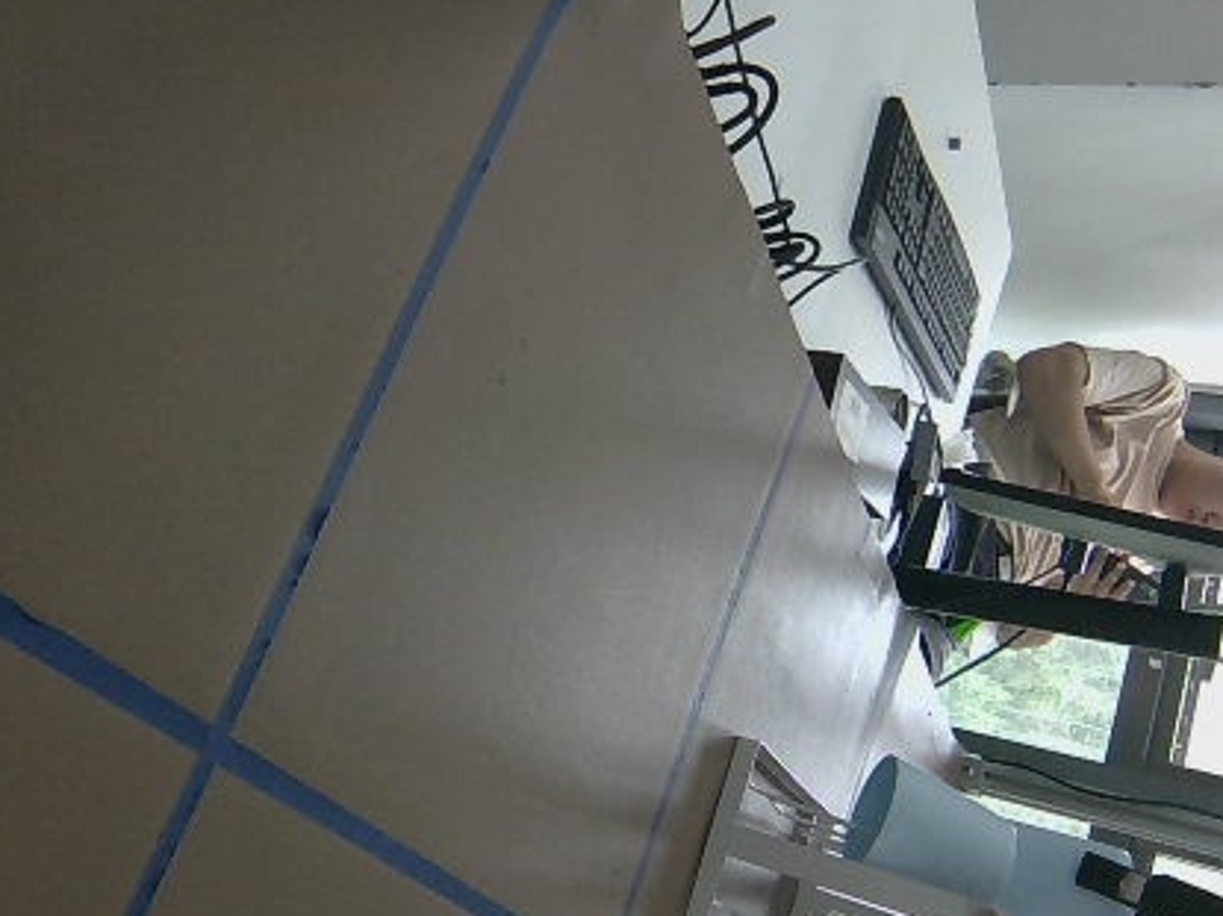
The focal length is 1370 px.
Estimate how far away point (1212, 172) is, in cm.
233.3
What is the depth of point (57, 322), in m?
0.36
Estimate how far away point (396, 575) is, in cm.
51.6
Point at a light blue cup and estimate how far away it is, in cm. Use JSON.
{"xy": [915, 826], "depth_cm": 81.3}
